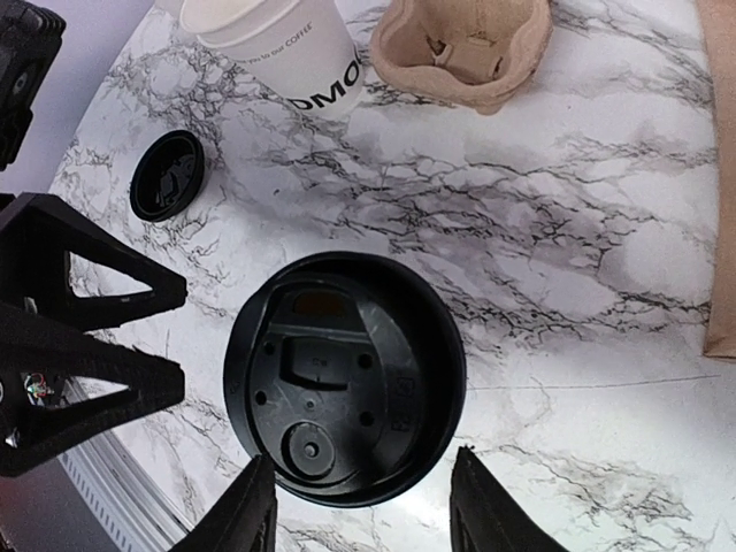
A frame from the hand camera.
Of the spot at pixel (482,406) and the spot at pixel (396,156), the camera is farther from the spot at pixel (396,156).
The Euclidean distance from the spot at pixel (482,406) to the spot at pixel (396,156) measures 6.6 inches.
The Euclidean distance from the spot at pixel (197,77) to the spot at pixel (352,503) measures 16.6 inches.
